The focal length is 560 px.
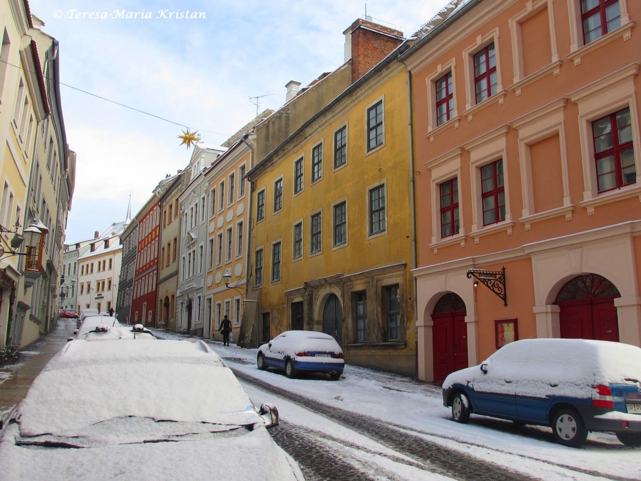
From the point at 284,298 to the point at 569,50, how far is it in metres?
17.9

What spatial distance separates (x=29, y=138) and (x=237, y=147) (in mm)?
15438

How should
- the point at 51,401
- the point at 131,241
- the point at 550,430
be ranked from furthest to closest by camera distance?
1. the point at 131,241
2. the point at 550,430
3. the point at 51,401

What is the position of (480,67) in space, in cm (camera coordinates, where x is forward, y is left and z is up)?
(1648, -476, 512)

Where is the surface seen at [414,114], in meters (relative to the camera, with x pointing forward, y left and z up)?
(19.13, -3.23, 4.33)

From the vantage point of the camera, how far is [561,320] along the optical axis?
42.6ft

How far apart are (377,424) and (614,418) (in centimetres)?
366

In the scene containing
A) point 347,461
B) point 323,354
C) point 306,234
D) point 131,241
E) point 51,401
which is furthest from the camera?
point 131,241

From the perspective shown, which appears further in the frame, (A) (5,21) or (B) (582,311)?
(A) (5,21)

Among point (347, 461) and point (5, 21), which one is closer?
point (347, 461)

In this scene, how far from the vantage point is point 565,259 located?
12.7 metres

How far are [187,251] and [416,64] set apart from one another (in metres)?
30.8

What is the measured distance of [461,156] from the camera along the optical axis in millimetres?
16553

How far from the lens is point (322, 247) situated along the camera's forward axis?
2451 cm

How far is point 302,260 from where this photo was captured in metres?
26.2

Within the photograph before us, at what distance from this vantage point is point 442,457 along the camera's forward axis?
7.04 m

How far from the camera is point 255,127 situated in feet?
110

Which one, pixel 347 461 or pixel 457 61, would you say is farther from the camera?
pixel 457 61

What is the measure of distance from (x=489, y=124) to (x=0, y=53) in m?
13.6

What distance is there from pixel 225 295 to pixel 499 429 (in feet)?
91.0

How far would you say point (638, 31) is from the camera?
38.2 ft

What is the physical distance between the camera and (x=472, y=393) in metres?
9.98

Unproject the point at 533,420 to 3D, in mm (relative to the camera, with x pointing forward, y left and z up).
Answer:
(8643, -3328, -2806)
